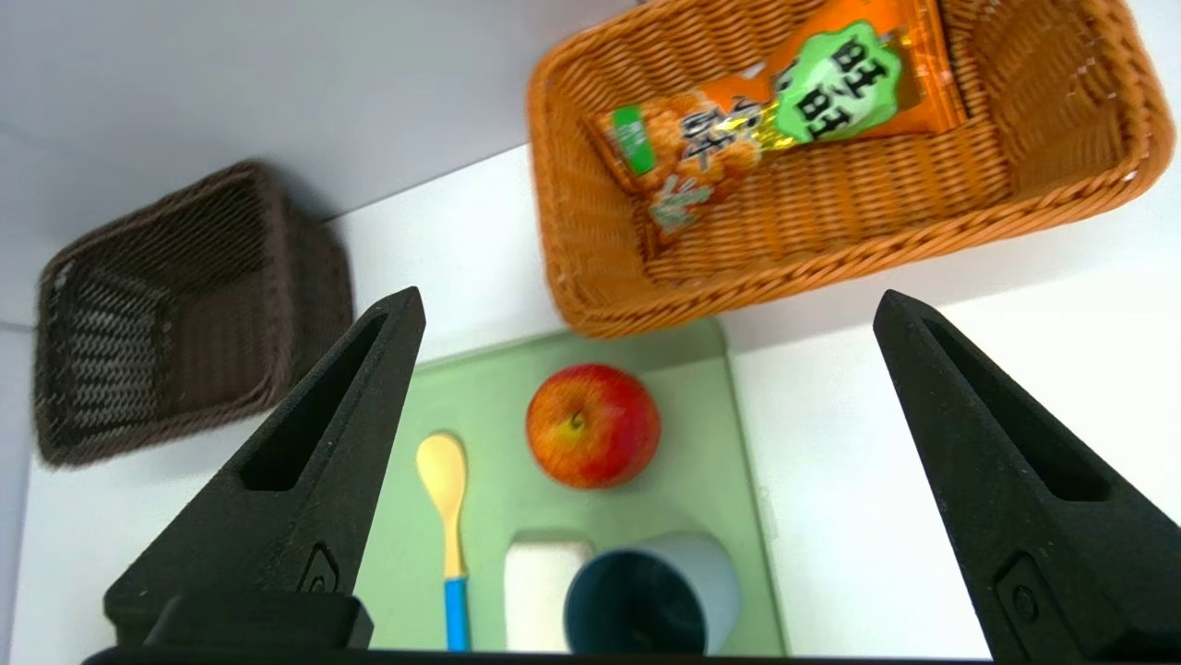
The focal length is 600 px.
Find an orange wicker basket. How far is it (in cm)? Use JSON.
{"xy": [851, 209], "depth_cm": 36.6}
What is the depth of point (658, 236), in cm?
39.0
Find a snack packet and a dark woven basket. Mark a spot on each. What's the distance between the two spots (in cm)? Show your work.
Snack packet: at (854, 79), depth: about 31.7 cm
Dark woven basket: at (198, 294), depth: about 60.0 cm
Difference across the image: about 54.7 cm
Depth difference = 60.0 - 31.7 = 28.3 cm
Total distance = sqrt(difference across the image^2 + depth difference^2) = sqrt(54.7^2 + 28.3^2) = 61.6 cm
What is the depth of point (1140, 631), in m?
0.061
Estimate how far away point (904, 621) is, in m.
0.322
